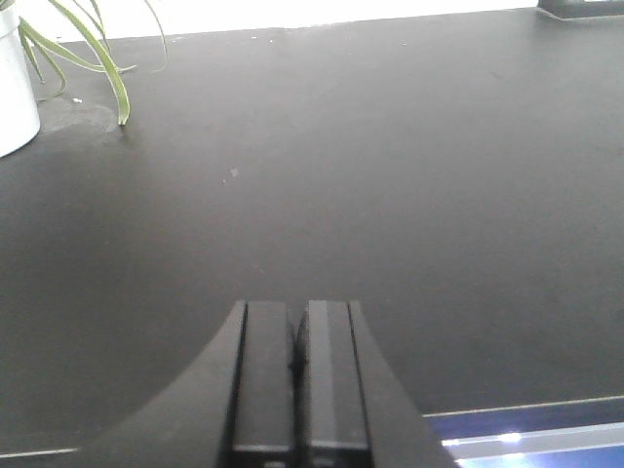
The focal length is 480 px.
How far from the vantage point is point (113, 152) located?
48.6 centimetres

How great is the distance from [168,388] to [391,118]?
46.5 centimetres

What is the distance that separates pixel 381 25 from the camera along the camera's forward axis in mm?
856

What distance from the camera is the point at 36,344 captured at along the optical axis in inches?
11.13

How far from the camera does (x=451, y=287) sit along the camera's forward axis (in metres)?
0.305

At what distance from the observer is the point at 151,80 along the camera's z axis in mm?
657

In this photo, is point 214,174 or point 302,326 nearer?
point 302,326

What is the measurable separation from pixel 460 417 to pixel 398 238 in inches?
5.49

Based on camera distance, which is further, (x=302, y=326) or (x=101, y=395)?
(x=101, y=395)

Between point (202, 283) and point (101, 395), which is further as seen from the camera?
point (202, 283)

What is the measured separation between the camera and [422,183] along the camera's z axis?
1.336 feet

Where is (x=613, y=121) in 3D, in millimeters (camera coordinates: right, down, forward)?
(308, -90, 477)

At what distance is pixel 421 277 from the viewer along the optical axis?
12.37 inches

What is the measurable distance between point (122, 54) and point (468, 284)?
26.50 inches

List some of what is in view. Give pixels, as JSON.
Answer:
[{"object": "white pot", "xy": [15, 88]}]

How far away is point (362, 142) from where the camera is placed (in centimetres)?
47.2

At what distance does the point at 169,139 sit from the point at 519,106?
371 millimetres

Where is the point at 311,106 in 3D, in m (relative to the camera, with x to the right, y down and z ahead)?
(0.013, -0.121, 0.550)
